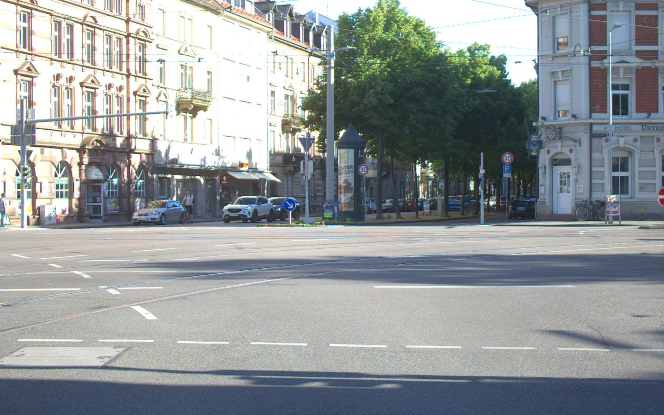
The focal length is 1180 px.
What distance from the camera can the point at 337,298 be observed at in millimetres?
15282

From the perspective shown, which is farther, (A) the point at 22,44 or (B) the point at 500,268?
(A) the point at 22,44

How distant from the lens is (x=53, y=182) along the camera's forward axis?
208ft

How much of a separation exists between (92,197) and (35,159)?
978 cm

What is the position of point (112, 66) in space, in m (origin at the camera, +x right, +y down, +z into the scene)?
(-12.84, -8.01, 69.91)

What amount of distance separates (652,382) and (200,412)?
365cm

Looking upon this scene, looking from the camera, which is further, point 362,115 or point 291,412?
point 362,115

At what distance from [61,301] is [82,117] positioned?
44693 mm

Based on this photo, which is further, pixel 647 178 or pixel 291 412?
pixel 647 178

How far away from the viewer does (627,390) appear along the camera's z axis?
8985mm

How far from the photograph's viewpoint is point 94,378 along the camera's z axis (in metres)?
8.76

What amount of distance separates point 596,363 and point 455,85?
196 feet

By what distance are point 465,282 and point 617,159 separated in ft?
136

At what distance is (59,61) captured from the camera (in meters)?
64.0

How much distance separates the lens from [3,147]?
58.9 m

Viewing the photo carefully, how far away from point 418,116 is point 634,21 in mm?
17859

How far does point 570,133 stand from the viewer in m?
58.4

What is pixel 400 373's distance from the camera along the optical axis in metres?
9.36

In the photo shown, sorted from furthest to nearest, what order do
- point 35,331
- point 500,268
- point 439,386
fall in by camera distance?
point 500,268
point 35,331
point 439,386

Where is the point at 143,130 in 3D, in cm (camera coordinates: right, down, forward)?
(-1160, -448, 7358)

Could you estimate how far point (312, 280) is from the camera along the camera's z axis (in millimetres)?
18042

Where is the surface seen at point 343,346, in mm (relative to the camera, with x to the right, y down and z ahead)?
(128, 1310, 10967)

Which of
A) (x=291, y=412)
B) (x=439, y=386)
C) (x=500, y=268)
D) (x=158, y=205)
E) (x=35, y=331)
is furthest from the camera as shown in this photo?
(x=158, y=205)
